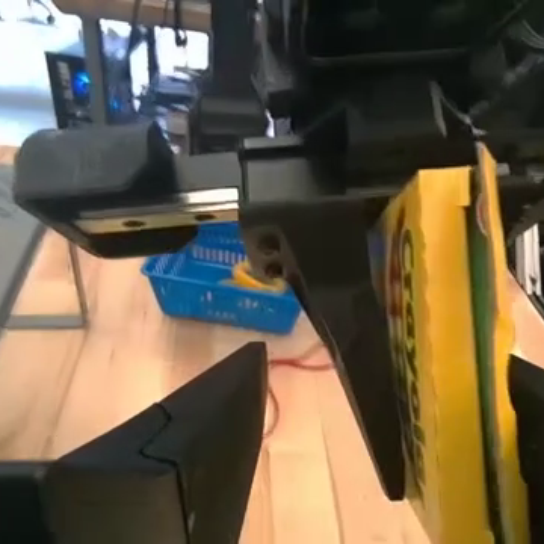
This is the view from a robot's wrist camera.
The forward distance from the fingertips along the approach axis to the blue basket near (242, 312) is 32.0cm.
In the left-right direction, the blue basket near (242, 312) is displaced from the claw by 8.8cm to the left.
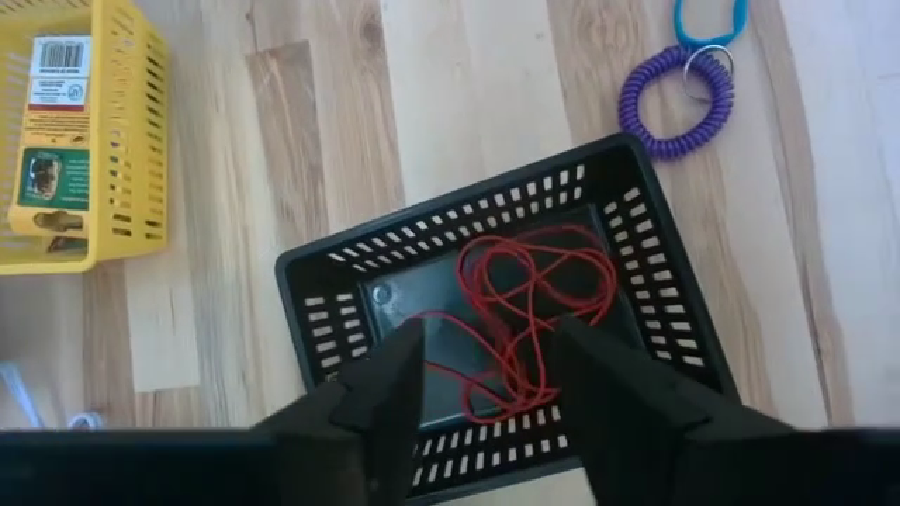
The forward distance from the fingertips along the approach axis to the yellow-green crayon box near (51, 191) is 14.9cm.
In the left-right direction, the yellow-green crayon box near (51, 191) is displaced from the claw by 23.2cm to the left.
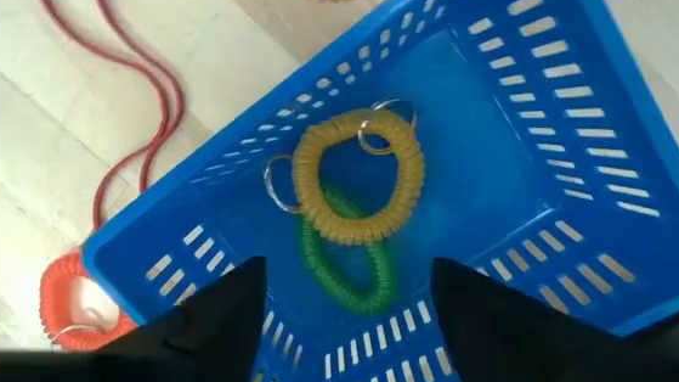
The forward distance from the fingertips along the approach axis to the green coil near (367, 301) is 5.2cm.
In the left-right direction, the blue basket near (559, 204) is displaced from the claw by 8.7cm to the right.
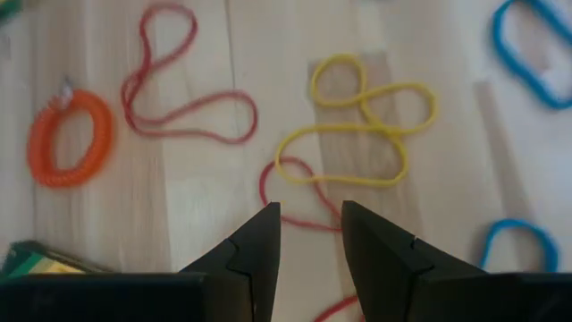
The forward distance from the fingertips along the approach axis to the orange coil near (52, 177) is 5.0cm.
In the left-right direction, the orange coil near (52, 177) is displaced from the claw by 14.1cm to the left.
